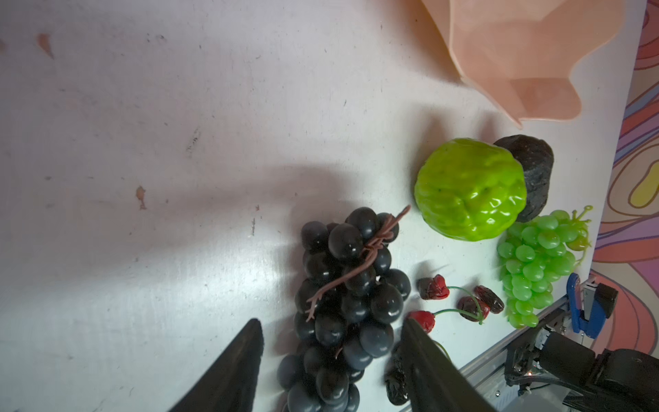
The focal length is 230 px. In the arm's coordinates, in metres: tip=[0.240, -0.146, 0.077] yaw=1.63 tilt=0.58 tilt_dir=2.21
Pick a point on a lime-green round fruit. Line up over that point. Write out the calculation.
Lime-green round fruit: pixel (470, 187)
Spot straight below the gripper: (277, 268)
Gap right in the picture ≈ 0.116 m
Gap up in the picture ≈ 0.049 m
Picture right, in the arm's axes = (cos(yaw), sin(yaw)) = (cos(1.63), sin(1.63)) = (-0.059, 0.998)
Picture up, in the arm's axes = (-sin(yaw), cos(yaw)) = (-0.998, -0.059)
Move = gap right * picture right + gap up * picture up = 0.116 * (-0.059, 0.998) + 0.049 * (-0.998, -0.059) = (-0.056, 0.113) m
Goal = tip + move = (0.240, -0.146) + (-0.056, 0.113) = (0.184, -0.033) m
Length of the move = sqrt((-0.056)^2 + 0.113^2) = 0.126 m
Lined up to begin with (within 0.02 m)? 0.126 >= 0.02, so no
